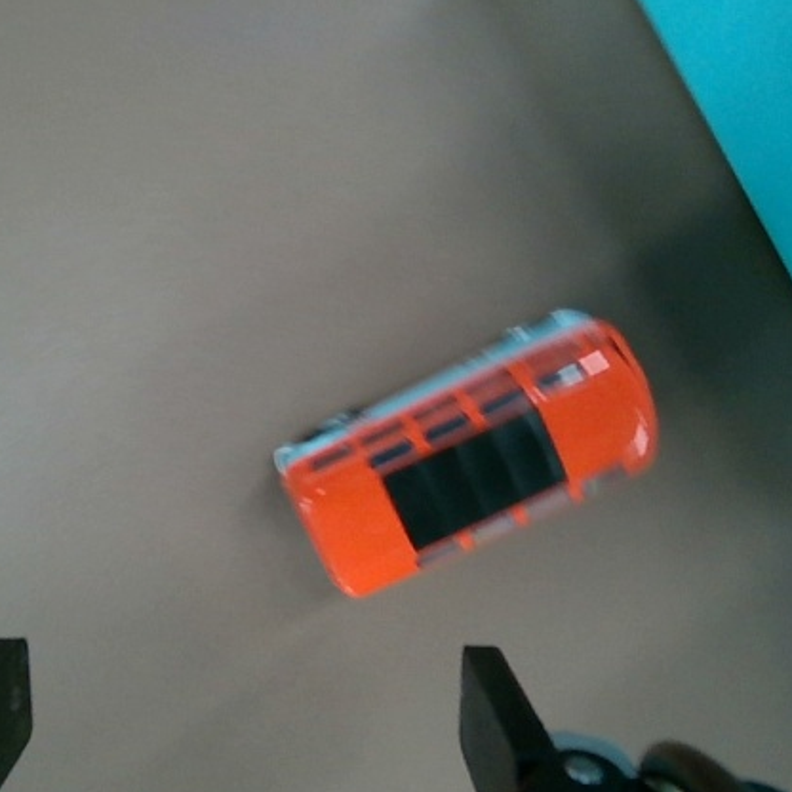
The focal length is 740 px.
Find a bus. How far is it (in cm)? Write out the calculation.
Position in the image: (471, 455)
Opposite edges: (305, 524), (643, 370)
Apparent size = sqrt((643 - 305)^2 + (524 - 370)^2) = 371 px
Real size: about 11.1 cm
Depth = focal length * real size / apparent size = 740 * 11.1 / 371 = 22.1 cm
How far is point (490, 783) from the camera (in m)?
0.125
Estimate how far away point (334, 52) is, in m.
0.253
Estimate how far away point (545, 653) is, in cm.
28.5
